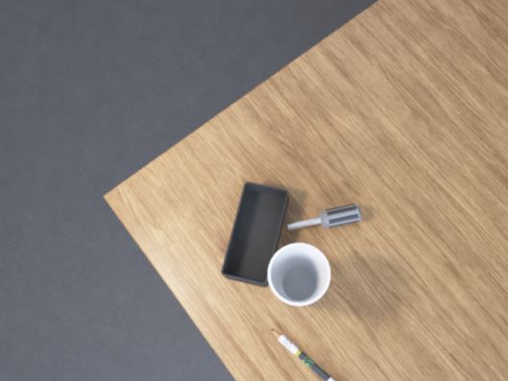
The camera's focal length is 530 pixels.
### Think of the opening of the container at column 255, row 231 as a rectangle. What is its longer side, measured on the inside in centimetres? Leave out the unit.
12.7

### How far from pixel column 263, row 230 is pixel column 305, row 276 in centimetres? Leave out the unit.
8.7

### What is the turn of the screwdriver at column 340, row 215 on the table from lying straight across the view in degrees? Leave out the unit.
11

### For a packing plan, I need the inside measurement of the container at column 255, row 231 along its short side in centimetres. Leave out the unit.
5.7

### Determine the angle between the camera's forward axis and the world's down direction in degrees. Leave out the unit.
18

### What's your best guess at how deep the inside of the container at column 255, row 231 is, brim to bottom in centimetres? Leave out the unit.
3.0

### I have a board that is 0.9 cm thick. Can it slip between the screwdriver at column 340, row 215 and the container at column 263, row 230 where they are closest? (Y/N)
N.

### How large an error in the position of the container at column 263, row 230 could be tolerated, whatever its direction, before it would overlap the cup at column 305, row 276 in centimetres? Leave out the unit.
1.1

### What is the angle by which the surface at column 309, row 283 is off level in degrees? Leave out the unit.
1

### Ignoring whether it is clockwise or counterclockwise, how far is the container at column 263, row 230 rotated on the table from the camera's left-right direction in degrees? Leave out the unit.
76

